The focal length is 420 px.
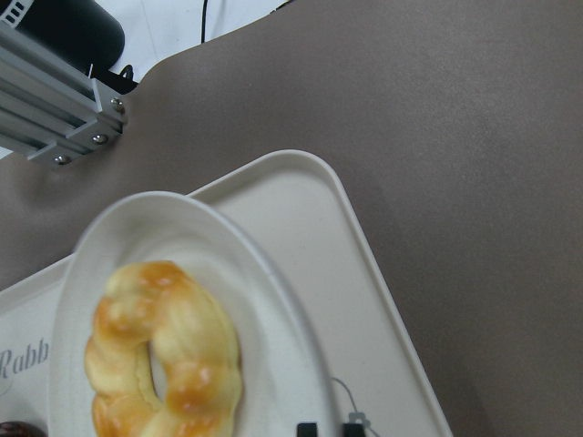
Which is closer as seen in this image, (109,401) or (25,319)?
(109,401)

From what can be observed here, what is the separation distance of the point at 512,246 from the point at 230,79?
0.614 ft

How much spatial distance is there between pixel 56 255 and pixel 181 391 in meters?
0.17

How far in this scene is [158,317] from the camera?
0.18 meters

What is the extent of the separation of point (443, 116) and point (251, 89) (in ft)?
0.37

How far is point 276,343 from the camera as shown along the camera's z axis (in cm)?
18.7

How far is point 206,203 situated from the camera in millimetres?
245

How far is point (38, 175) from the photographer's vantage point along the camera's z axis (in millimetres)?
317

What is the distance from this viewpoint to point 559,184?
189 millimetres

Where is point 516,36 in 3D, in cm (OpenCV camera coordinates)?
(11.3, -9.0, 20.9)

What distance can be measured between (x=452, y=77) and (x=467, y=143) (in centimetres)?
3.7

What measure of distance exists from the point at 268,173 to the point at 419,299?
105mm

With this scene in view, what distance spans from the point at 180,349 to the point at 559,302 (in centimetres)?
16.3

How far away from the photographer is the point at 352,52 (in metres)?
0.24

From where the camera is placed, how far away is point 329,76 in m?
0.24

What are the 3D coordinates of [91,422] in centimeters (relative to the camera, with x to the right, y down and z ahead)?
(-10.4, 10.7, 21.7)

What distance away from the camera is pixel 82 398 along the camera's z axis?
0.23 metres

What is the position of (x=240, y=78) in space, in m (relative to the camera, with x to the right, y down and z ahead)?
(-0.032, -0.086, 0.262)

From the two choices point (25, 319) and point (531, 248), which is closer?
point (531, 248)

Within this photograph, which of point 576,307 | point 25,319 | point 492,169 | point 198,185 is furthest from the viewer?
point 25,319

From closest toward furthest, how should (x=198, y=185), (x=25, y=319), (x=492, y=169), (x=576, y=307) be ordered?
(x=576, y=307) → (x=492, y=169) → (x=198, y=185) → (x=25, y=319)

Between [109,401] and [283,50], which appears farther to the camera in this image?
[283,50]

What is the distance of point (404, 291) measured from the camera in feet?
0.66
